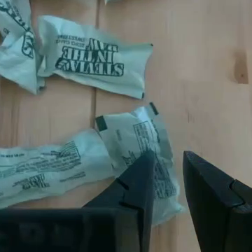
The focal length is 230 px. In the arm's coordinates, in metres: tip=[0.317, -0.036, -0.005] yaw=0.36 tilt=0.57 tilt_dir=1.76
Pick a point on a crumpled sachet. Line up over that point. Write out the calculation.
Crumpled sachet: at (142, 151)
Where the gripper would land: (172, 164)
Gap right in the image ≈ -0.015 m
Gap up in the image ≈ 0.006 m
Image right, in the arm's axes = (cos(yaw), sin(yaw)) = (cos(0.36), sin(0.36)) = (0.936, 0.352)
Image up, in the arm's axes = (-sin(yaw), cos(yaw)) = (-0.352, 0.936)
Move = gap right × image right + gap up × image up = -0.015 × (0.936, 0.352) + 0.006 × (-0.352, 0.936) = (-0.016, 0.000) m
Goal = tip + move = (0.317, -0.036) + (-0.016, 0.000) = (0.301, -0.036) m
Length of the move = √((-0.016)² + 0.000²) = 0.016 m
Lined up to begin with (within 0.02 m)? 0.016 < 0.02, so yes
